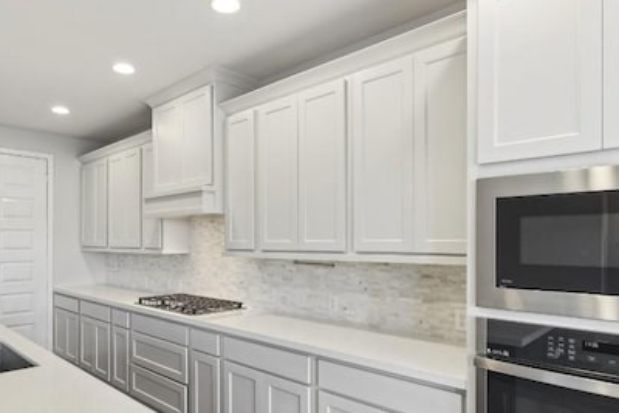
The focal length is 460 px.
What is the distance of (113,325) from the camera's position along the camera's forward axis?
12.5 feet

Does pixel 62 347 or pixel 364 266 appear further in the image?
pixel 62 347

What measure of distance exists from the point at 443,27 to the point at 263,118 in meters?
1.23

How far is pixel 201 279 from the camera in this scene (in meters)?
3.98

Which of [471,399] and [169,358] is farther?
[169,358]

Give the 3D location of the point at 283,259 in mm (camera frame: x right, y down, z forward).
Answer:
(-174, 347, 2945)

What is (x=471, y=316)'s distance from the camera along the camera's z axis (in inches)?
66.1

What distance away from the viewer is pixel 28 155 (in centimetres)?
468

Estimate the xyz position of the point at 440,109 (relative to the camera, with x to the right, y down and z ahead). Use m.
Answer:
(0.58, -0.44, 2.18)

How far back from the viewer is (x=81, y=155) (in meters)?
5.13

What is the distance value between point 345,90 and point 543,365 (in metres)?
1.66

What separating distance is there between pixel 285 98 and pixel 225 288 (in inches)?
66.9

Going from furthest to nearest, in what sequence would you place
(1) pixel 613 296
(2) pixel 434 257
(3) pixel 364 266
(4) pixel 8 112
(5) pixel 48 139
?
(5) pixel 48 139
(4) pixel 8 112
(3) pixel 364 266
(2) pixel 434 257
(1) pixel 613 296

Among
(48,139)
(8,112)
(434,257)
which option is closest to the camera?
(434,257)

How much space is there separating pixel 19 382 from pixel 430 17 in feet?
8.46

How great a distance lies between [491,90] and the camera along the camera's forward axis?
1.69 meters

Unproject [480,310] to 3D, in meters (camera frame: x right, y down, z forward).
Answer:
(0.60, 0.37, 1.66)

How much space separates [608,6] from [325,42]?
5.48 feet

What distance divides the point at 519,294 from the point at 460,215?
564 mm

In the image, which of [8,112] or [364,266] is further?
[8,112]

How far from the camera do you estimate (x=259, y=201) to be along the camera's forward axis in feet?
9.84

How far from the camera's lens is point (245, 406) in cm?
256

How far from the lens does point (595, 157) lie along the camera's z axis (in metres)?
1.49
